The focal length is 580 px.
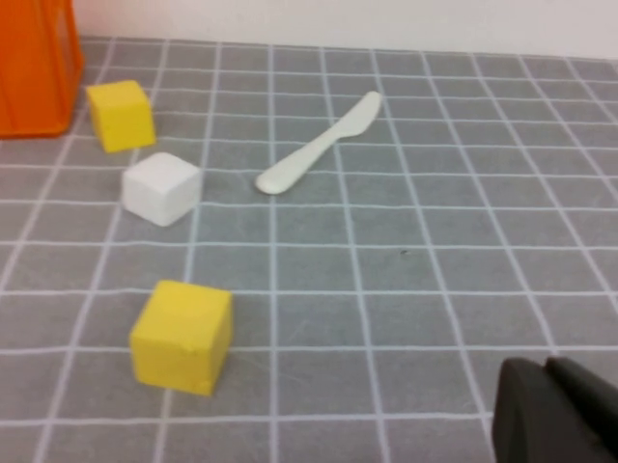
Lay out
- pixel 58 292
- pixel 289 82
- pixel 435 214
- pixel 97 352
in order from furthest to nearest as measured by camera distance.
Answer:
pixel 289 82 > pixel 435 214 > pixel 58 292 > pixel 97 352

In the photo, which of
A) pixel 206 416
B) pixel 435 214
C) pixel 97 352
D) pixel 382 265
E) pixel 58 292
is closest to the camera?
pixel 206 416

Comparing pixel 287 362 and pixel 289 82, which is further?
pixel 289 82

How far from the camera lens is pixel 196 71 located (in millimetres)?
503

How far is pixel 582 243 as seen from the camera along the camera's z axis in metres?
0.365

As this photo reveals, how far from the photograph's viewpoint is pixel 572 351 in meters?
0.300

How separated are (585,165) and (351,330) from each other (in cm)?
24.7

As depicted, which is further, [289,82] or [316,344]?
[289,82]

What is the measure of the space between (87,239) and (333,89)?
25.3 centimetres

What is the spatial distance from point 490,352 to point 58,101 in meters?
0.315

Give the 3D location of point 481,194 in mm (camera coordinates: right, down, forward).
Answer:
(118, -34, 397)

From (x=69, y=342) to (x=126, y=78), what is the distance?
27.8 cm

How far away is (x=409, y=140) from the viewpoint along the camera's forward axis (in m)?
0.442

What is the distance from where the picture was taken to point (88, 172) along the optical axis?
38.5 cm

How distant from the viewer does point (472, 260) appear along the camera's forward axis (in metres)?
0.346

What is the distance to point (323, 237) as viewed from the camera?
0.352m

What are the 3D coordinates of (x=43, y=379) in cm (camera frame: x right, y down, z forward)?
(-11.7, 6.0, 26.4)

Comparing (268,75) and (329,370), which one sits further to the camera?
(268,75)

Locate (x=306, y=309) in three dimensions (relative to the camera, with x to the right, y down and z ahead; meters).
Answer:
(0.000, 0.034, 0.307)

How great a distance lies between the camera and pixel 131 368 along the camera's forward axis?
0.271 metres

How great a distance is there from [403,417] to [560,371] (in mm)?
167

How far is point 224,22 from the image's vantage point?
0.542m

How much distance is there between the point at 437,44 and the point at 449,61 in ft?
0.079
